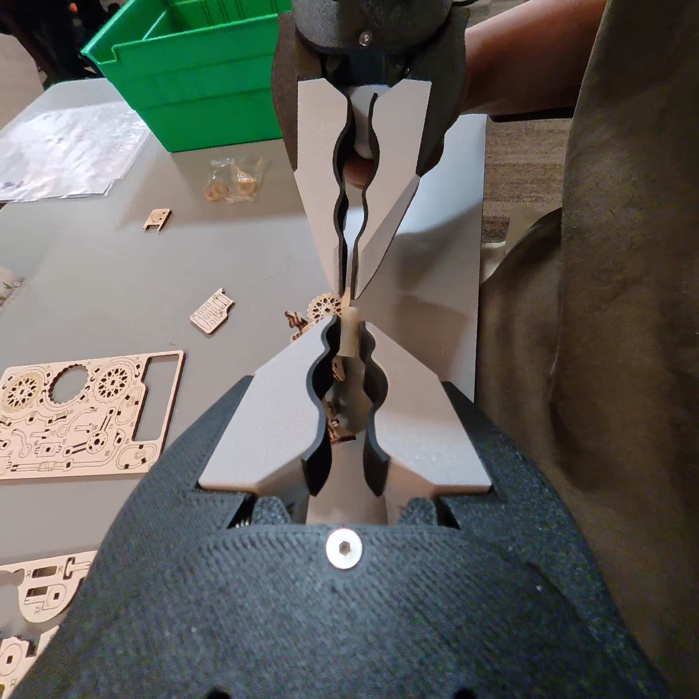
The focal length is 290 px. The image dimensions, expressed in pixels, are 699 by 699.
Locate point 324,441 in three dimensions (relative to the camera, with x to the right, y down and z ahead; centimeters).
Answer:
(-0.6, 2.4, 7.5)

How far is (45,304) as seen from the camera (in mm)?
285

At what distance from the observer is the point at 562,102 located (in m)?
0.25

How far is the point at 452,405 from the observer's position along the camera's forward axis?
85 millimetres

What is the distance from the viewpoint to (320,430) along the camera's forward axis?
0.252ft

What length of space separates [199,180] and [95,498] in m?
0.33

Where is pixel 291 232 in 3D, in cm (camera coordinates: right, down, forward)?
(-5.5, -11.2, 28.0)

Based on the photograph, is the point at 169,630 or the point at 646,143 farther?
the point at 646,143

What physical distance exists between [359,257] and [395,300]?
9.3 centimetres

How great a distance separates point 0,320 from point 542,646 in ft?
1.46

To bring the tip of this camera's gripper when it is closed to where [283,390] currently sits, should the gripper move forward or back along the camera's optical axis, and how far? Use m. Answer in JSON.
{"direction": "back", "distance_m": 0.063}

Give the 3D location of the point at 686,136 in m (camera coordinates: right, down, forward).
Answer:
(0.143, -0.090, 0.124)

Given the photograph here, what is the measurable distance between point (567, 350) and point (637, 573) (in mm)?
104

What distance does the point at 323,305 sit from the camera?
9.21 inches

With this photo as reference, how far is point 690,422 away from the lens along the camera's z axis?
0.378 feet

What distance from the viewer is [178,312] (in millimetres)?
257

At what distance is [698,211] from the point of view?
0.387ft

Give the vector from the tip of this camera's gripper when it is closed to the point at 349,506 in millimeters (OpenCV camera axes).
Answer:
(0, 107, 19)

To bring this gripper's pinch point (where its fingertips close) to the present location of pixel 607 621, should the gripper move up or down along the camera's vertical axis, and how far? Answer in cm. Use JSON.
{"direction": "down", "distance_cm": 5.7}

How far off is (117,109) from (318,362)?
2.041ft

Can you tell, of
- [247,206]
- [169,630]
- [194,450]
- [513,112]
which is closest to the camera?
[169,630]

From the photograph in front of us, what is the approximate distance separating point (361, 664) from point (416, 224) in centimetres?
27.7

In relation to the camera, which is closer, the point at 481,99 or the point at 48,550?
the point at 48,550

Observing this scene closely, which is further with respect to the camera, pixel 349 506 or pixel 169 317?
pixel 169 317

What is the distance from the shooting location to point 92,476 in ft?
0.66

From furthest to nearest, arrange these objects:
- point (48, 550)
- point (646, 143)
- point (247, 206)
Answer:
point (247, 206) > point (48, 550) > point (646, 143)

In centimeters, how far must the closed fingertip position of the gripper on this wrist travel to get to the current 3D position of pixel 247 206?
23.2
